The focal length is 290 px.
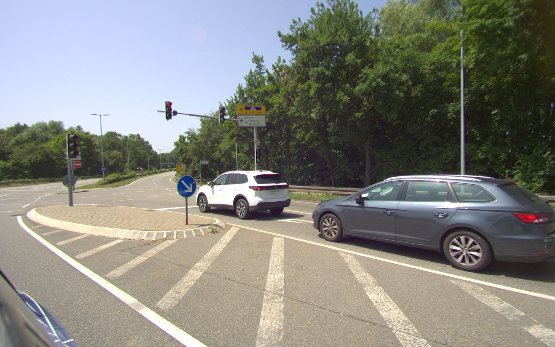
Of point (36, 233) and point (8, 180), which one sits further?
point (8, 180)

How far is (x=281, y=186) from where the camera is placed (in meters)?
10.1

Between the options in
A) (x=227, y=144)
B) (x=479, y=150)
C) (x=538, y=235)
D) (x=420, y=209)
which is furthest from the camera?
(x=227, y=144)

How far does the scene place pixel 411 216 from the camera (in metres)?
5.02

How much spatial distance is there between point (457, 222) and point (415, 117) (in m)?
15.4

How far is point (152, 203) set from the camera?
15861 millimetres

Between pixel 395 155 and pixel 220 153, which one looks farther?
pixel 220 153

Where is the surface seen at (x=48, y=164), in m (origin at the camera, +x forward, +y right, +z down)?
(65.61, -51.03, -1.69)

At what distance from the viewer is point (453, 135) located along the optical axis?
1628cm

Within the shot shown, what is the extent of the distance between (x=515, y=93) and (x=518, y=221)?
13.5 metres

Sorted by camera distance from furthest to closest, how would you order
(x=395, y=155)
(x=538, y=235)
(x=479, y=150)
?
1. (x=395, y=155)
2. (x=479, y=150)
3. (x=538, y=235)

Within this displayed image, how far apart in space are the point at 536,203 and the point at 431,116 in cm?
1258

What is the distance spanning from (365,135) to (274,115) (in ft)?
26.7

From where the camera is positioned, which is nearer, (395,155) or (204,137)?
(395,155)

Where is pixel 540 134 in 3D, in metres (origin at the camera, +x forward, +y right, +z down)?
(15.28, 14.17, -1.98)

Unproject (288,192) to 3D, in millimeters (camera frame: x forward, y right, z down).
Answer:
(10376, 541, 685)

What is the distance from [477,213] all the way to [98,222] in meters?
9.16

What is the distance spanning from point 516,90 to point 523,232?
46.7ft

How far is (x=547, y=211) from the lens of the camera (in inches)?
154

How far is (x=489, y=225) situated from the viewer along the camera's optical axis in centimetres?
426

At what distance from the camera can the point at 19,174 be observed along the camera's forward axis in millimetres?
55095

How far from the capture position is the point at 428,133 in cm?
1501

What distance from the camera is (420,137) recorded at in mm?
18017
